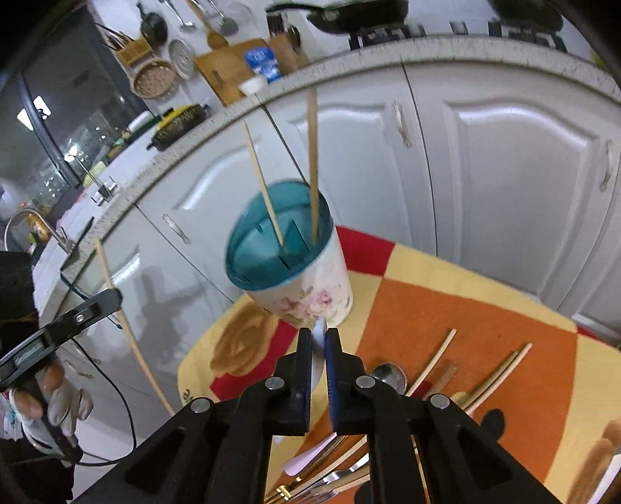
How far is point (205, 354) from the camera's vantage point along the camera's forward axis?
13.19 inches

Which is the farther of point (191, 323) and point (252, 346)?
point (191, 323)

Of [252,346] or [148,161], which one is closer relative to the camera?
[252,346]

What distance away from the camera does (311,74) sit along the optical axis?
390mm

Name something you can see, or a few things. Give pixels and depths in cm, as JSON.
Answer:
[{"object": "utensil holder", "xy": [294, 271], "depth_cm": 19.3}, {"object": "metal spoon", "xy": [388, 374], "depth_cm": 19.5}]

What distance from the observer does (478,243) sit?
1.684 ft

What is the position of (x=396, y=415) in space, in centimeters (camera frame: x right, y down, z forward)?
(2.5, 4.3, 6.0)

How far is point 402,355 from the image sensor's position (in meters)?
0.22

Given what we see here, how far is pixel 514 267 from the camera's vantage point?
0.47m

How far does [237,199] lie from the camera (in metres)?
0.65

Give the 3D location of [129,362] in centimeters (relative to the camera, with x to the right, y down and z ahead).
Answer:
(-53.9, 25.6, 51.5)

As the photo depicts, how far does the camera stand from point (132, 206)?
43.7 cm

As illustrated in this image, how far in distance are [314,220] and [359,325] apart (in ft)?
0.42

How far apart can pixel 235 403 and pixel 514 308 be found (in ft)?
0.89

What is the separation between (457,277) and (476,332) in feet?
0.24

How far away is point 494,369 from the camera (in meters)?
0.17

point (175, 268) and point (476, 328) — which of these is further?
point (175, 268)

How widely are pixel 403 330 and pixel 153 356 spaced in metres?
0.71
